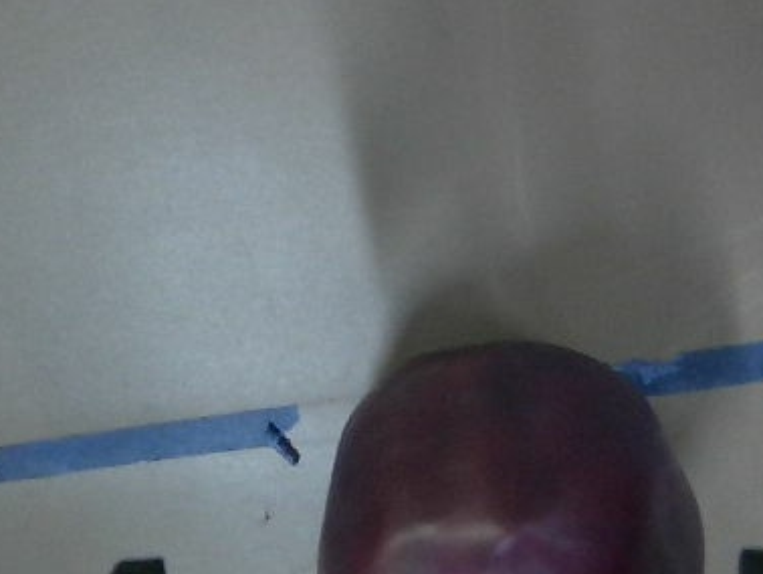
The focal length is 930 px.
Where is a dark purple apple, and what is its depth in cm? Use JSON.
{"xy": [509, 540], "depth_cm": 14.9}
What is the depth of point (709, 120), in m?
0.195
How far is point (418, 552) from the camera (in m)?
0.153
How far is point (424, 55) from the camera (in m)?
0.196
